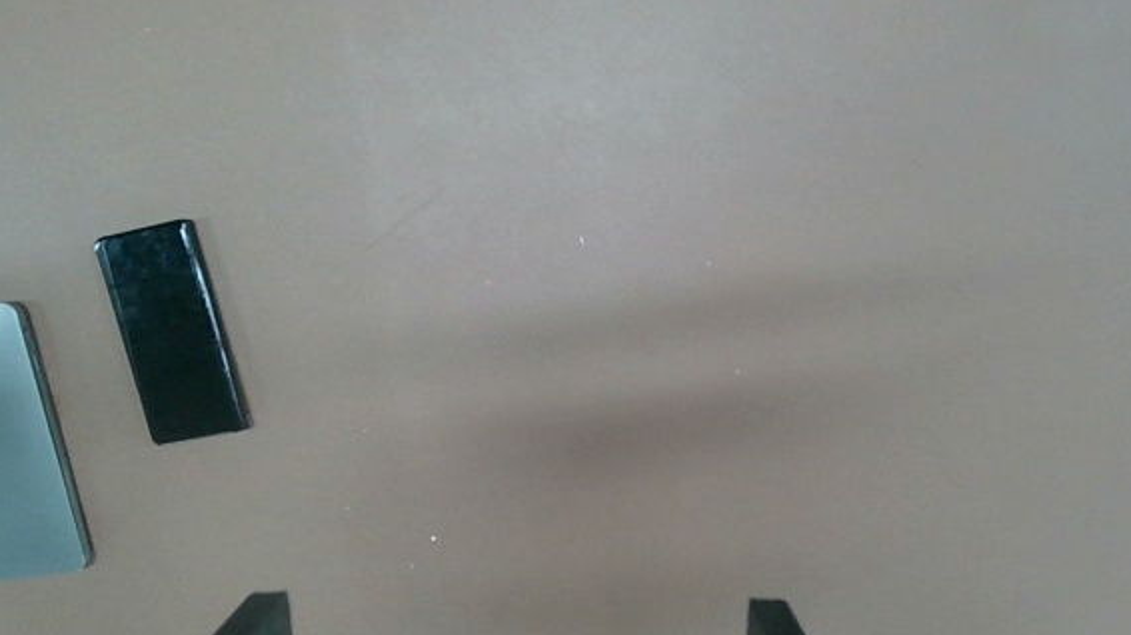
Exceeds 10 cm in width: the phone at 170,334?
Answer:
No
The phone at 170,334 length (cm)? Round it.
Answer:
~16 cm
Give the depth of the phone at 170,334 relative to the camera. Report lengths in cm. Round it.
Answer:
~56 cm
